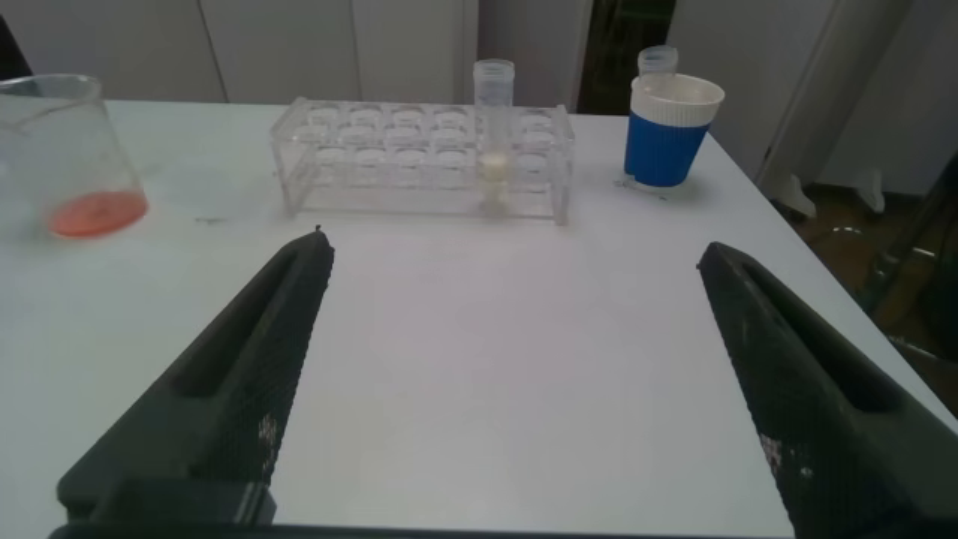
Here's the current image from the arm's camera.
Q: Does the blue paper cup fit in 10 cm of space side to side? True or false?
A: True.
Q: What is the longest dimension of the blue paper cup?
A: Roughly 10.1 cm.
